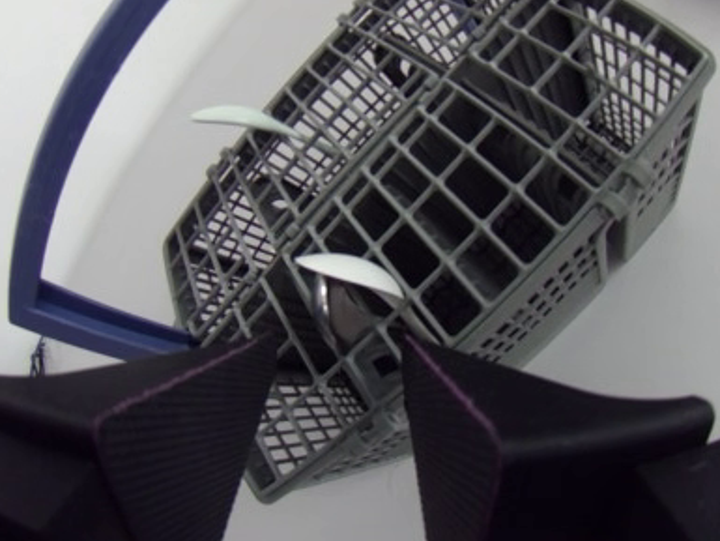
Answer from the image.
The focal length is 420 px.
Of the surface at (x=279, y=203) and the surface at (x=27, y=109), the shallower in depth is the surface at (x=279, y=203).
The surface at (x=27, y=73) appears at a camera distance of 40 cm.
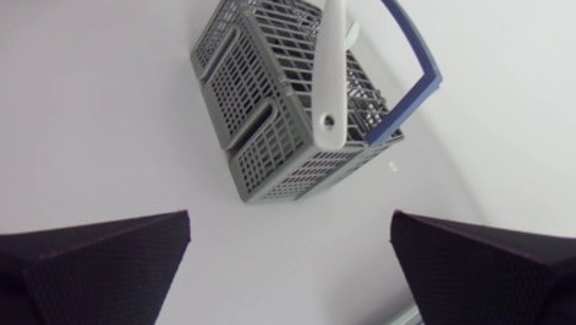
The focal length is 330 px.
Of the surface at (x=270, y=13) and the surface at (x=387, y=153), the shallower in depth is the surface at (x=270, y=13).
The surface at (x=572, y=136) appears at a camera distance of 51 cm.
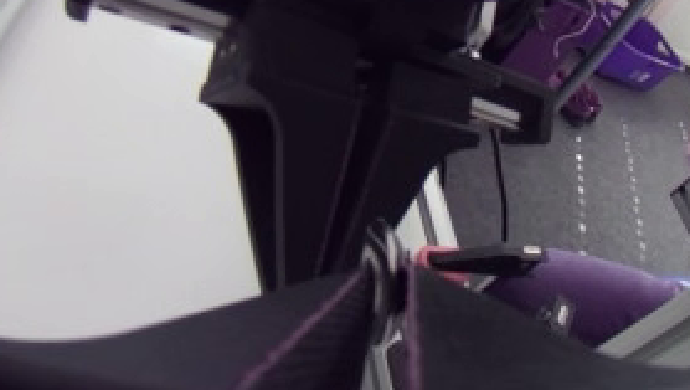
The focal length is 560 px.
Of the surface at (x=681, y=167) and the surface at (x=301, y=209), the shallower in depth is the surface at (x=301, y=209).
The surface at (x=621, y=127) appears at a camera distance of 243 cm.
